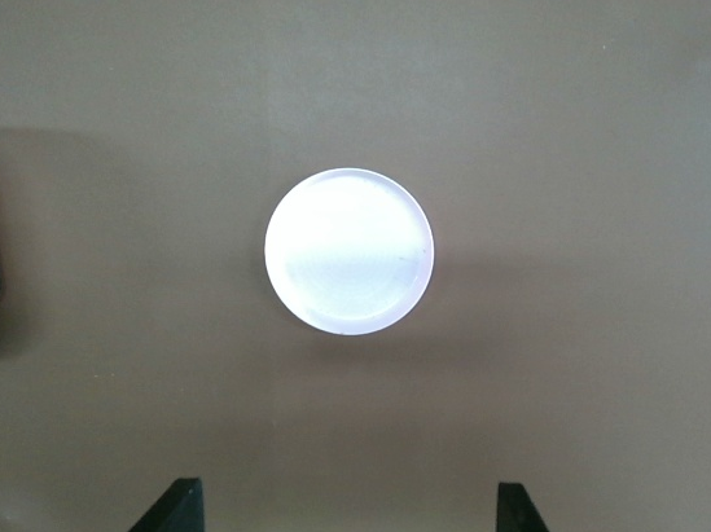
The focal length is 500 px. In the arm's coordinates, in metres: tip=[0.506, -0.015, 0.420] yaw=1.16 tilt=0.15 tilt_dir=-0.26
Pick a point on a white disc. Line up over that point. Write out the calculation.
White disc: pixel (349, 250)
Where the gripper would land: (365, 269)
Offset right in the picture ≈ -0.019 m
Offset up in the picture ≈ 0.022 m
Picture right, in the arm's axes = (cos(yaw), sin(yaw)) = (cos(1.16), sin(1.16)) = (0.399, 0.917)
Picture up, in the arm's axes = (-sin(yaw), cos(yaw)) = (-0.917, 0.399)
Move = offset right × picture right + offset up × picture up = -0.019 × (0.399, 0.917) + 0.022 × (-0.917, 0.399) = (-0.028, -0.009) m
Goal = tip + move = (0.506, -0.015) + (-0.028, -0.009) = (0.478, -0.024) m
Length of the move = √((-0.028)² + (-0.009)²) = 0.029 m
Lined up to begin with (within 0.02 m)? 0.029 ≥ 0.02, so no
